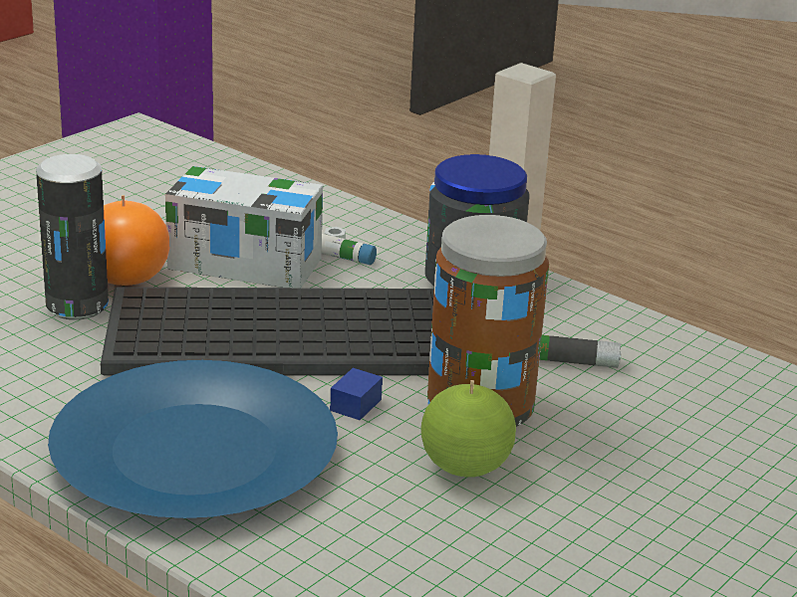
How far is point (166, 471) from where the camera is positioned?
108.9 centimetres

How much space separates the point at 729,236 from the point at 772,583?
234.4 cm

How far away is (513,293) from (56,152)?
69.2 cm

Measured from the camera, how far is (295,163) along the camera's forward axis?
353.0 centimetres

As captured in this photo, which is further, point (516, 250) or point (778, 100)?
point (778, 100)

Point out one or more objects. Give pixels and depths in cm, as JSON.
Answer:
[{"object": "plate", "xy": [192, 439], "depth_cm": 112.6}, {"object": "jar", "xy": [489, 308], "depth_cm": 110.1}]

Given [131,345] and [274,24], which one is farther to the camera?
[274,24]

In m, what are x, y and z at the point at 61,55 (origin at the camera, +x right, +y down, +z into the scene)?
(-0.671, -0.485, 3.005)

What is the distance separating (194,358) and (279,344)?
72 mm

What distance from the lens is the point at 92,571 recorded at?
217.7cm

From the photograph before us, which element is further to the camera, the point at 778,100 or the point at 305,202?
the point at 778,100

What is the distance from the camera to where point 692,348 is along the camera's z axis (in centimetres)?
129.1

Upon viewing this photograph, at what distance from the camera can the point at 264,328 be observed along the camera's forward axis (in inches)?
49.34

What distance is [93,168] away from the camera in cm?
123.8

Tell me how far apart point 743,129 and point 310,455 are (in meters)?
2.967

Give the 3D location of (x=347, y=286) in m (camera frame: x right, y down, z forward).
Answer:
(-0.046, -0.011, 1.364)

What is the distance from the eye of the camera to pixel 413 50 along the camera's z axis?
148.68 inches

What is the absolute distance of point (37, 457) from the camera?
110.4cm
